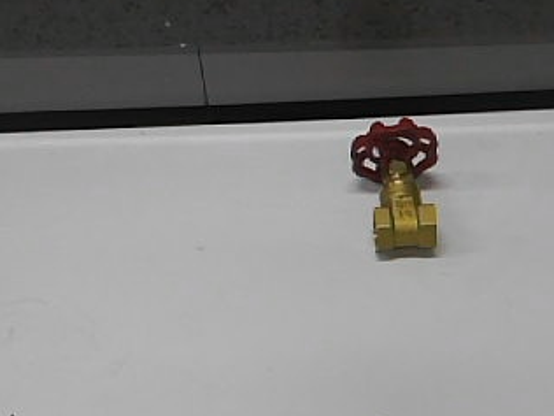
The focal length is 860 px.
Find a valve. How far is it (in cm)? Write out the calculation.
Position in the image: (390, 157)
Opposite edges: (392, 126), (401, 248)
Apparent size = √((401 − 392)² + (248 − 126)²) = 122 px
Real size ≈ 7.0 cm
Depth = focal length × real size / apparent size = 860 × 7.0 / 122 = 49.3 cm
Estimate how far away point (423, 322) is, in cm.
44.5
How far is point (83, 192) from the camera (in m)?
0.513
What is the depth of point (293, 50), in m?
0.525
